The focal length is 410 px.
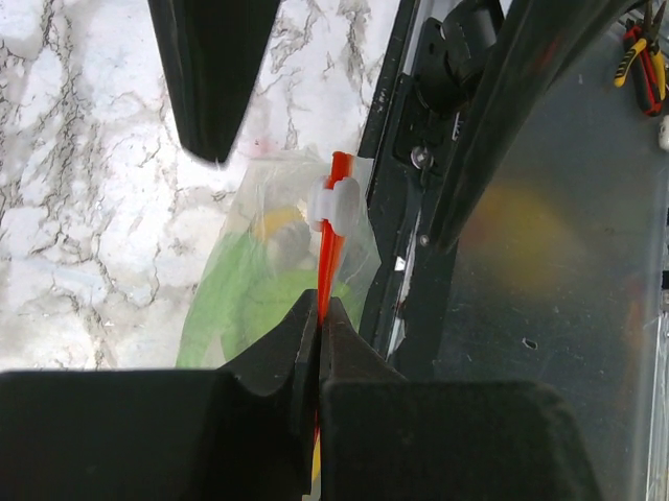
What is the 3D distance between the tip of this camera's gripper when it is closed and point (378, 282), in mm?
303

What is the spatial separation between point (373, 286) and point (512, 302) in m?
0.196

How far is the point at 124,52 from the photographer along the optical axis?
0.376 metres

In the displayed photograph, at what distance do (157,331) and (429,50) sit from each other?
17.42 inches

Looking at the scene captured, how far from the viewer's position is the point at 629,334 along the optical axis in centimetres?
59.1

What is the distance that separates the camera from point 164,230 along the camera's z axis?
370mm

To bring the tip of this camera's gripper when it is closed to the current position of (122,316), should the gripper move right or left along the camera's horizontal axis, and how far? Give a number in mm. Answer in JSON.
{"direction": "left", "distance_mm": 178}

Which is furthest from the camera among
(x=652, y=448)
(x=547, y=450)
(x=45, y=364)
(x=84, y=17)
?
(x=652, y=448)

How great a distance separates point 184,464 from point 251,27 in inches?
3.64

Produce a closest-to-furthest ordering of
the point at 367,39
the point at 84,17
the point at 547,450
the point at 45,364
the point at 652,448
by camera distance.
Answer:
the point at 547,450 → the point at 45,364 → the point at 84,17 → the point at 367,39 → the point at 652,448

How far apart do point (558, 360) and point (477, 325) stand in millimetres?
141

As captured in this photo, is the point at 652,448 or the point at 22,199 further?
the point at 652,448

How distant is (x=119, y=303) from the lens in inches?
13.74

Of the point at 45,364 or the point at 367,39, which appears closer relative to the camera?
the point at 45,364

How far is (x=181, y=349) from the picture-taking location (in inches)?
14.00

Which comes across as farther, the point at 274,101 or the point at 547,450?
the point at 274,101

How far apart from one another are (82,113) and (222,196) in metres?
0.138

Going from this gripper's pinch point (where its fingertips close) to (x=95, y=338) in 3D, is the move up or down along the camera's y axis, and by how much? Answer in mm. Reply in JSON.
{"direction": "down", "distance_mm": 51}

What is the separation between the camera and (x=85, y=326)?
1.106 ft

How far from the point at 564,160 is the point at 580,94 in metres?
0.119

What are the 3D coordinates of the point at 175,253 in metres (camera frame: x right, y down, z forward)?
(-0.147, -0.002, 0.371)

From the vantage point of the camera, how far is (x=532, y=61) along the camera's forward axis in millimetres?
76

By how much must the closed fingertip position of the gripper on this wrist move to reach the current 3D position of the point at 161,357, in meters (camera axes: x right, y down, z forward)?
(-0.147, 0.071, 0.207)

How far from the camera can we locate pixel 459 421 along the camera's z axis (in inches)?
1.25

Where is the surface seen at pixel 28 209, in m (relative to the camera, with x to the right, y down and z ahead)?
(-0.254, -0.038, 0.332)

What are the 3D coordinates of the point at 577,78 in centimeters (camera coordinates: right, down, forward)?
(36.4, -26.9, 61.4)

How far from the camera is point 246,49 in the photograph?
0.094m
